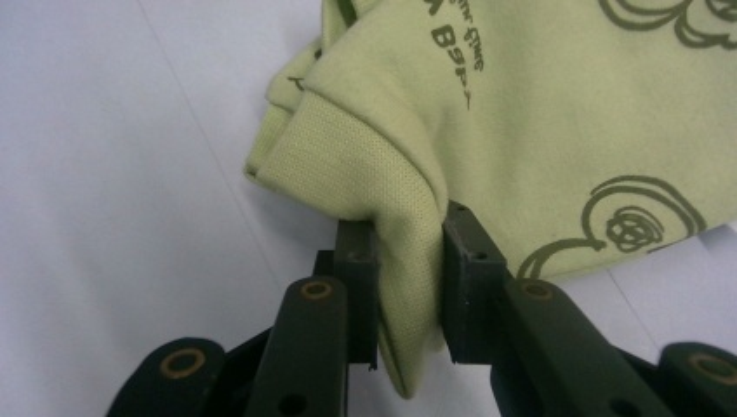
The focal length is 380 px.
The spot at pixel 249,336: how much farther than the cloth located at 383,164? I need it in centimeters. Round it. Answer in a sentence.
It's 4 cm farther away.
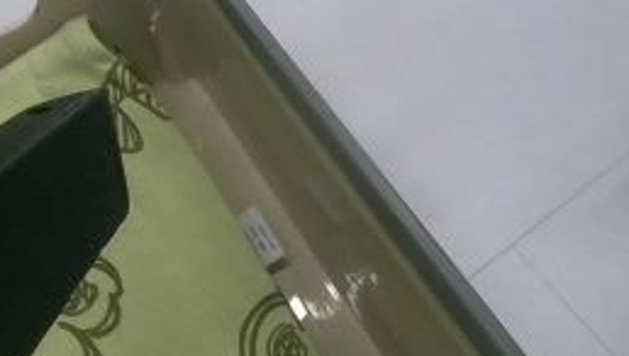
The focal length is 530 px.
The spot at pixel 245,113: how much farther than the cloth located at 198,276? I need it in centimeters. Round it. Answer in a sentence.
It's 3 cm farther away.
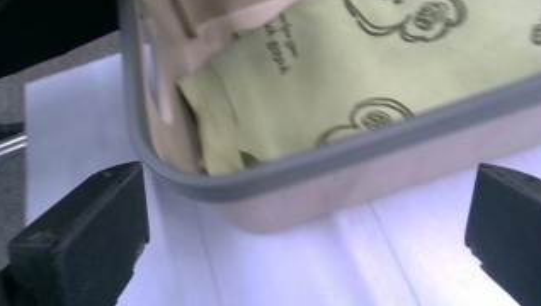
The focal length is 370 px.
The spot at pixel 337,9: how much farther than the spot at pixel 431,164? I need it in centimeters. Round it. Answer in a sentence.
It's 5 cm farther away.
